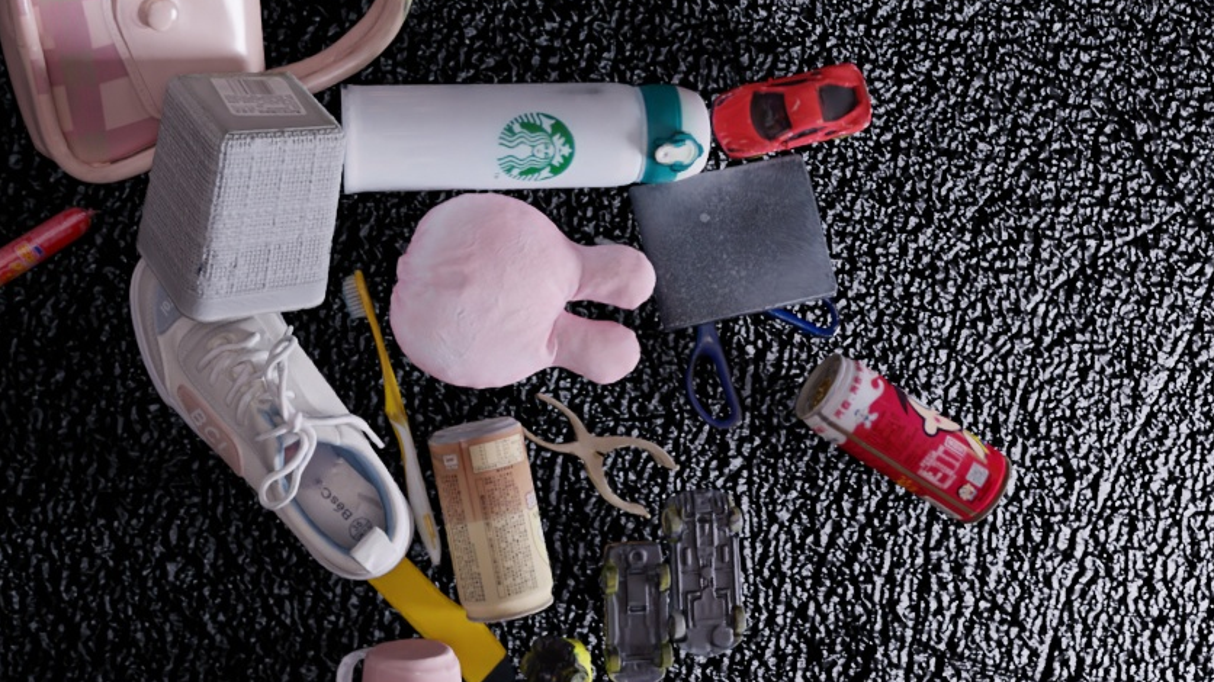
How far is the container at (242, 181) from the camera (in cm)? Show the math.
Edge pixels: (240, 73), (240, 318)
Actual span across the line of sight ~ 13.8 cm
Span in pixels = 318 - 73 = 245 px
Focal length ~ 1330 px
Depth = focal length * actual span / span in pixels = 1330 * 13.8 / 245 = 74.9 cm
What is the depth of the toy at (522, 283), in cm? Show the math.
Edge pixels: (392, 291), (652, 291)
Actual span across the line of sight ~ 16.2 cm
Span in pixels = 652 - 392 = 260 px
Depth = focal length * actual span / span in pixels = 1330 * 16.2 / 260 = 82.9 cm
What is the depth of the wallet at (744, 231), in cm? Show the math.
Edge pixels: (644, 252), (820, 217)
Actual span across the line of sight ~ 11.6 cm
Span in pixels = sqrt((820 - 644)**2 + (252 - 217)**2) = 179 px
Depth = focal length * actual span / span in pixels = 1330 * 11.6 / 179 = 86.2 cm
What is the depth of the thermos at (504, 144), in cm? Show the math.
Edge pixels: (346, 141), (712, 137)
Actual span across the line of sight ~ 22.5 cm
Span in pixels = sqrt((712 - 346)**2 + (141 - 137)**2) = 366 px
Depth = focal length * actual span / span in pixels = 1330 * 22.5 / 366 = 81.8 cm
